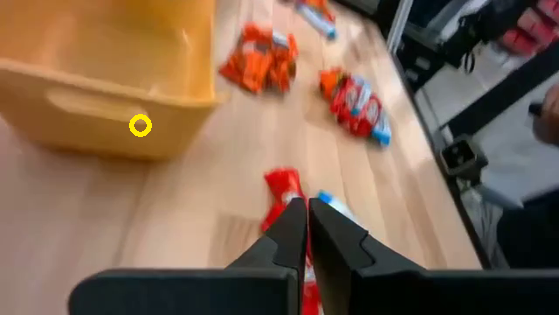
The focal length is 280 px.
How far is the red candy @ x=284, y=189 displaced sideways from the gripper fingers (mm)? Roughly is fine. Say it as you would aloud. Left by nine millimetres.
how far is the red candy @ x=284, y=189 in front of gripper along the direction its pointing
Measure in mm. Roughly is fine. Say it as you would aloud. One hundred twenty-seven millimetres.
